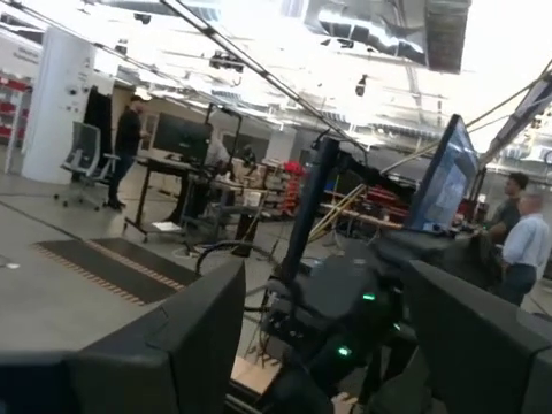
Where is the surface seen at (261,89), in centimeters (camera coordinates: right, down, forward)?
(-19.7, -165.7, 526.3)

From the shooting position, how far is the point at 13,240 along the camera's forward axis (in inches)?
128.55

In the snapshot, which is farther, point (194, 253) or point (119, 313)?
point (194, 253)

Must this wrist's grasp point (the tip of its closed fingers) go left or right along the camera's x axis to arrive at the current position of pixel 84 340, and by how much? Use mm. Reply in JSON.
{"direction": "left", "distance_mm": 1104}

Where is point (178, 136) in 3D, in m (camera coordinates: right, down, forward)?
(-1.158, -0.845, 4.516)

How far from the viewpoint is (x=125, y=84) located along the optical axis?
5.40 meters

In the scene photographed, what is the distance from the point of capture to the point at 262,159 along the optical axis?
518.4 cm

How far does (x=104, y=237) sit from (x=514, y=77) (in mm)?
4634

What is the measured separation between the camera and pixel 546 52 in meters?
3.28

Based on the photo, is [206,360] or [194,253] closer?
[206,360]

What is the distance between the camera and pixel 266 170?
5.04 meters

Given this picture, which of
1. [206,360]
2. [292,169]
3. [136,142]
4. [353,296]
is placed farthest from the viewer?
[292,169]

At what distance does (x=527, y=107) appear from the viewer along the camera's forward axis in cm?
348.5

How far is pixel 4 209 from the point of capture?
4.00 metres

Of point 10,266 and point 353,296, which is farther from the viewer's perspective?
point 10,266

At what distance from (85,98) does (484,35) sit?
479.8 cm

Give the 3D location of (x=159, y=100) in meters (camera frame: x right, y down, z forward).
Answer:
(-1.639, -1.498, 5.323)

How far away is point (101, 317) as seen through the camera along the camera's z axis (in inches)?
95.53

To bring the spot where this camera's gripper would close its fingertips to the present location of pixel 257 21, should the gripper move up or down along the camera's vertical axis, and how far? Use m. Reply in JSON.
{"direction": "up", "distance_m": 1.974}

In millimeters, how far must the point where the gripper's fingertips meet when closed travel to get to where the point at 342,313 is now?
246

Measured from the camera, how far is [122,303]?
2.70 m

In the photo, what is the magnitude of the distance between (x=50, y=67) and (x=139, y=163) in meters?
1.63

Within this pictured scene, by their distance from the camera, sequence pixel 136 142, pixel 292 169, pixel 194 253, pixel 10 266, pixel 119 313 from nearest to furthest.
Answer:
pixel 119 313 → pixel 10 266 → pixel 194 253 → pixel 136 142 → pixel 292 169

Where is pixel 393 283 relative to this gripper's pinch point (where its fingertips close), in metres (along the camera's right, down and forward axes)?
(0.105, 0.058, 0.265)

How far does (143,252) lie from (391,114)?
347.5 centimetres

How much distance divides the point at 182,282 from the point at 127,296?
0.60m

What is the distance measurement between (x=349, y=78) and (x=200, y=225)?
270.6 centimetres
